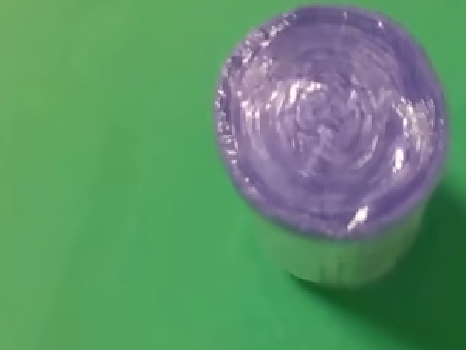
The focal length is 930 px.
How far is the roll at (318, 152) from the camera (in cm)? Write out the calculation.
Real span ≈ 6.1 cm
Edges: (239, 192), (442, 90)
Span in pixels = √((442 − 239)² + (192 − 90)²) = 227 px
Depth = focal length × real span / span in pixels = 930 × 6.1 / 227 = 25.0 cm
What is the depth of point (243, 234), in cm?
36.1
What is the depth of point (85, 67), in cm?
37.1
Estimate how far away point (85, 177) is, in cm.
36.4
